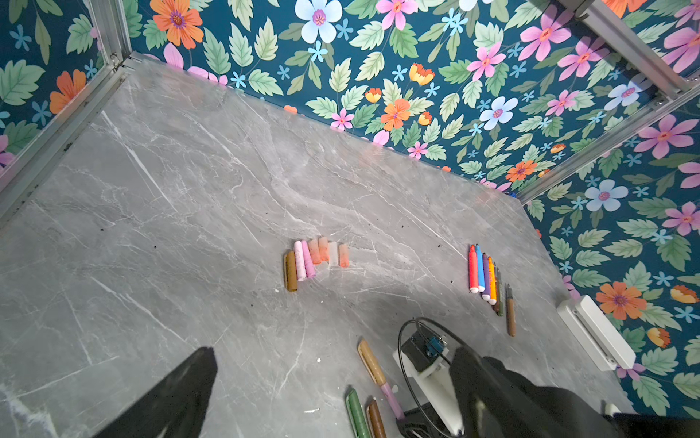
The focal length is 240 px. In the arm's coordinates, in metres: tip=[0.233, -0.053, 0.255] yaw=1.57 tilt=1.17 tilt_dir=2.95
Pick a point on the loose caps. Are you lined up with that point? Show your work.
Loose caps: at (314, 257)
Where the gripper would land if lowered straight down: (245, 406)
Gap right in the image: about 0.065 m
Gap up in the image: about 0.182 m
Image right, in the arm's axes = (cos(yaw), sin(yaw)) = (cos(1.57), sin(1.57)) = (0.001, 1.000)
Image up, in the arm's axes = (-sin(yaw), cos(yaw)) = (-1.000, 0.001)
Move = gap right * image right + gap up * image up = 0.065 * (0.001, 1.000) + 0.182 * (-1.000, 0.001) = (-0.182, 0.065) m
New position = tip + move = (0.233, -0.053) + (-0.182, 0.065) = (0.051, 0.012) m
Length of the move = sqrt((-0.182)^2 + 0.065^2) = 0.193 m
Lined up (within 0.02 m)? 0.193 >= 0.02, so no
